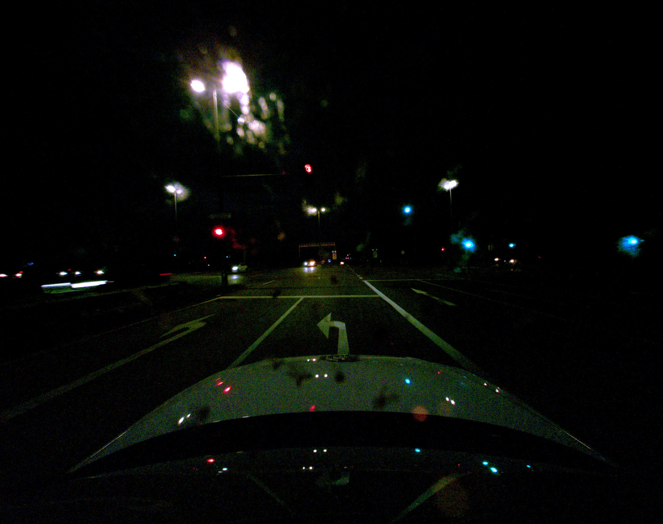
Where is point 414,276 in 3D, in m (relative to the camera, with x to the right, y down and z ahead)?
(6.56, 1.34, 20.82)

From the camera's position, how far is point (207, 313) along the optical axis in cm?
752

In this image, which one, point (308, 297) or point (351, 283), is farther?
point (351, 283)

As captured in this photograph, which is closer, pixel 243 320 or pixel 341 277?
pixel 243 320

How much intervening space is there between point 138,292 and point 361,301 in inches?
296

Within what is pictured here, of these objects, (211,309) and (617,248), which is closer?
(211,309)

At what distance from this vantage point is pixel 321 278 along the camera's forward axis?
21470 mm

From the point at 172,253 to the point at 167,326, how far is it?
32.2 meters

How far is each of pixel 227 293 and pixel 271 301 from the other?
3.68m

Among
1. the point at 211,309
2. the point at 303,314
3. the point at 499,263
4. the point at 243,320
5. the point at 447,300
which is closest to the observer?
the point at 243,320

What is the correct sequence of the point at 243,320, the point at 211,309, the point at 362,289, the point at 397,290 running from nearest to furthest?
the point at 243,320
the point at 211,309
the point at 397,290
the point at 362,289

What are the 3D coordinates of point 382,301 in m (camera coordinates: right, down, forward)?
(1.65, 1.45, 8.90)

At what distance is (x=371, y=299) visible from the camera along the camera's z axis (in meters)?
9.41

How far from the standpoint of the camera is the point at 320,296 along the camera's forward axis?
35.0 feet

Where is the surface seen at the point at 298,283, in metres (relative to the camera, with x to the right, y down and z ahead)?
(-2.65, 1.55, 17.21)

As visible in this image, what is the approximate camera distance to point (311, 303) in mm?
8907

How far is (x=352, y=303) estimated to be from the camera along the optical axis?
8.74 metres

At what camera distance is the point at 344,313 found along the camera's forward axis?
7.20m

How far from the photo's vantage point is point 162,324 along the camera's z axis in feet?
20.7

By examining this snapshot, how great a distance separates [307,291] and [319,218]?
3755 cm

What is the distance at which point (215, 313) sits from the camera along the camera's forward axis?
7.47 meters

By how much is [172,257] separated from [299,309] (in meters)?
32.8

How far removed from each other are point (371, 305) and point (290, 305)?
2791mm
